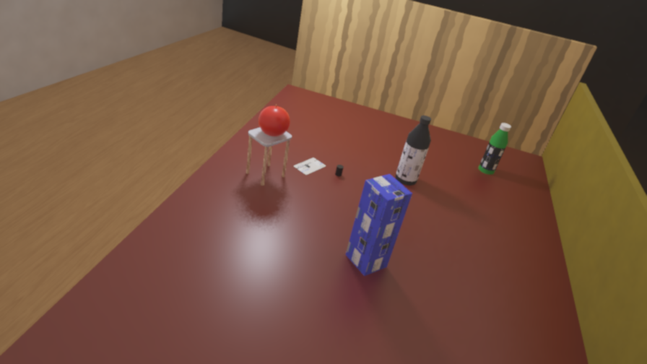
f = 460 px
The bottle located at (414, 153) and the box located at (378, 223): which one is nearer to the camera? box
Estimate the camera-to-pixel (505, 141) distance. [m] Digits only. 1.44
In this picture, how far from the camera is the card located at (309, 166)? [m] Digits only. 1.36
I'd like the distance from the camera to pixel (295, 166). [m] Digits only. 1.35
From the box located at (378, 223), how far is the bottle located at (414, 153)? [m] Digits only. 0.42
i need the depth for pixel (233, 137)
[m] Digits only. 1.42
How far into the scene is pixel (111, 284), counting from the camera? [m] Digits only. 0.90
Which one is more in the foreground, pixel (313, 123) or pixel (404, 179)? pixel (404, 179)
